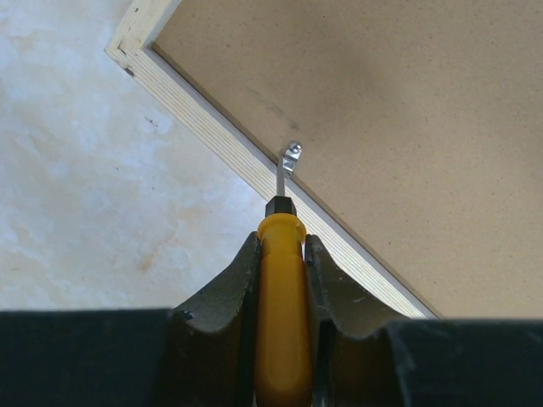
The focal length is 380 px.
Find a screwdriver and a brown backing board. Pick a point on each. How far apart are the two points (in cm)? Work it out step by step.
Screwdriver: pixel (282, 347), depth ≈ 9.0 cm
Brown backing board: pixel (459, 93), depth ≈ 17.9 cm
Offset in the image plane ≈ 11.7 cm
Depth offset = 17.9 - 9.0 = 8.9 cm
Distance = sqrt(offset in the image plane^2 + depth offset^2) = sqrt(11.7^2 + 8.9^2) = 14.7 cm
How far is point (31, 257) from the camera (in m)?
0.286
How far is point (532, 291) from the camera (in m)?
0.215
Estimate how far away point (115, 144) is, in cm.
23.5
